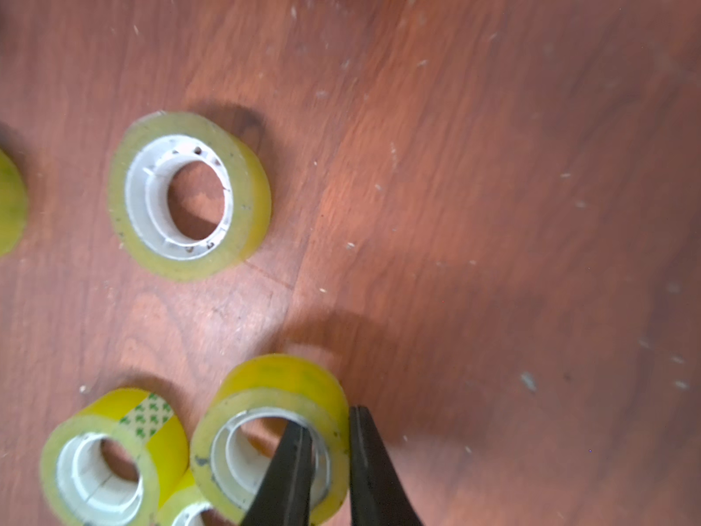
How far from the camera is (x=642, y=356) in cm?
10.1

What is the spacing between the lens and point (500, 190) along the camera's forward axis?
0.098 metres

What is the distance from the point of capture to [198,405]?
114 mm

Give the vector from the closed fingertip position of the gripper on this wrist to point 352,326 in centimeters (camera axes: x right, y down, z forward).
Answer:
(0.5, -2.9, 1.1)

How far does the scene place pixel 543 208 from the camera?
0.320ft

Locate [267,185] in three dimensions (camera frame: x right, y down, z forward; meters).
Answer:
(-0.029, -0.025, 0.099)

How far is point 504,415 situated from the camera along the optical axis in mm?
106

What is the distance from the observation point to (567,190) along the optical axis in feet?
0.316

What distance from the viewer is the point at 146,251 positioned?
0.089m

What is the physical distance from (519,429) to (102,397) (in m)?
0.157

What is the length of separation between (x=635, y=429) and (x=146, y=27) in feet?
0.692

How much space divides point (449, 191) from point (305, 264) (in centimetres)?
5.4

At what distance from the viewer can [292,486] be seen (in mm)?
65

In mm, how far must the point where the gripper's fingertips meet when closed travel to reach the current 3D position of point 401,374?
28

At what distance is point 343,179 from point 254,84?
4.3 centimetres

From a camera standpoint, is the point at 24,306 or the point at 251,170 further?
the point at 24,306

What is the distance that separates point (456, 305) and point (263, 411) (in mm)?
68

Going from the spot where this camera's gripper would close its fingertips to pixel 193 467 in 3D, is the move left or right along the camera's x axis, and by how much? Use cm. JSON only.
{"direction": "left", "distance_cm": 4.2}

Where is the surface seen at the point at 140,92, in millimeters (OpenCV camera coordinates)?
(-76, -57, 101)

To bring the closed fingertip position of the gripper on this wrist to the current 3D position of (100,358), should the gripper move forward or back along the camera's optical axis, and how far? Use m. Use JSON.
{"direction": "forward", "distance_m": 0.019}

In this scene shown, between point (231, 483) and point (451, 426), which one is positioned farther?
point (451, 426)

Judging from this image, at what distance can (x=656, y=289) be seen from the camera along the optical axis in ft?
0.323

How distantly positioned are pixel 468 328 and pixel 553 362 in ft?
0.098

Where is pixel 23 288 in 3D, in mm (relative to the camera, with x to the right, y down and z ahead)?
(-134, 10, 114)

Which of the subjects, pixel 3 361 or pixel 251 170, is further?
pixel 3 361
